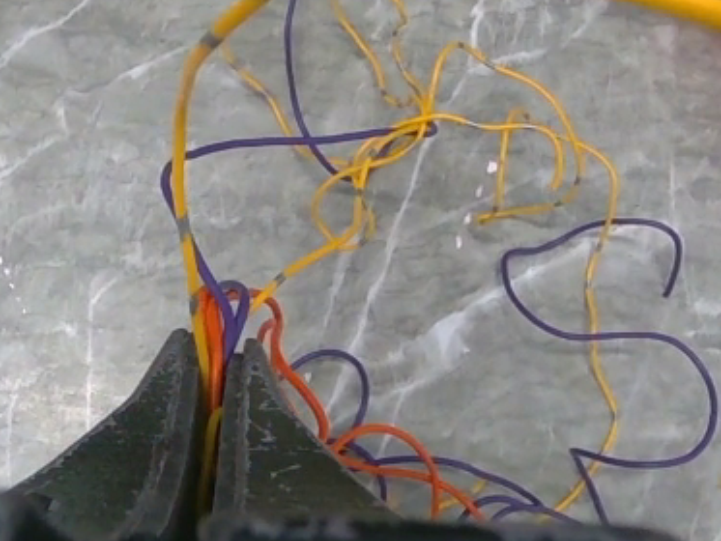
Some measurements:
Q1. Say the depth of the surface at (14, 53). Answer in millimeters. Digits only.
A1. 260

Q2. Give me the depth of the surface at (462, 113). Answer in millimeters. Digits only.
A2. 291

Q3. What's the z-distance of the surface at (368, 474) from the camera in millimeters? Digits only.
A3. 258

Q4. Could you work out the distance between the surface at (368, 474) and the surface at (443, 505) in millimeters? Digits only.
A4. 25

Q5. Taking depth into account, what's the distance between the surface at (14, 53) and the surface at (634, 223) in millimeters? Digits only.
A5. 216

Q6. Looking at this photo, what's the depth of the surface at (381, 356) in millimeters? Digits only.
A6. 266

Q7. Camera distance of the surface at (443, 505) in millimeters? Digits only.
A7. 260

